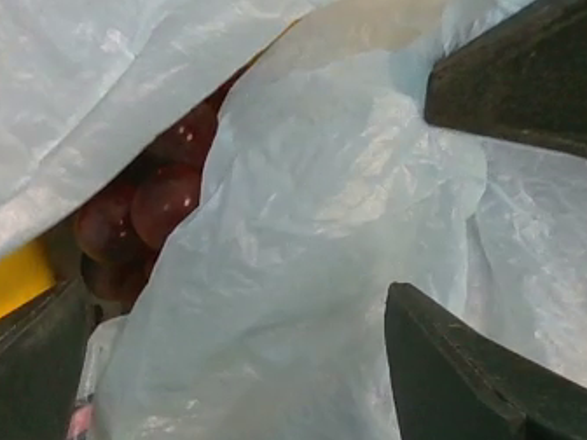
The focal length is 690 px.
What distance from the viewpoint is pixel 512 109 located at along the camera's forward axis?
12.7 cm

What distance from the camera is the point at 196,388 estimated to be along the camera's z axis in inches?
6.24

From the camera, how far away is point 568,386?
0.092m

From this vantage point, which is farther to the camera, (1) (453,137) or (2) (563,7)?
(1) (453,137)

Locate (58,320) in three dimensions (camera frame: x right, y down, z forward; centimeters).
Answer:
(-4.4, 1.9, 12.5)

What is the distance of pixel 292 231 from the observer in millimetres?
146

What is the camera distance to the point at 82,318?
0.143m

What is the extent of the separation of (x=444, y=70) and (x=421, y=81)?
1.7 centimetres

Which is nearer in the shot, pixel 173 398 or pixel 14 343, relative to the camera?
pixel 14 343

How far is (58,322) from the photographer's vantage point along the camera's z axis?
12.5 cm

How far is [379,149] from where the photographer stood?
5.80 inches

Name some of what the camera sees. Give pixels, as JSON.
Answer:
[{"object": "banana", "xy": [9, 285]}]

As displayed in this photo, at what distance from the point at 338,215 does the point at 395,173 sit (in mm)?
16

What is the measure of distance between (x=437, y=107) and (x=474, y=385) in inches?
2.36

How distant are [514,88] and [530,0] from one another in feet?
0.052

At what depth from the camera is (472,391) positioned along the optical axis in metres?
0.090

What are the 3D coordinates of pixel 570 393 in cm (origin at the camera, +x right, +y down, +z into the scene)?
(3.6, 2.2, 8.9)
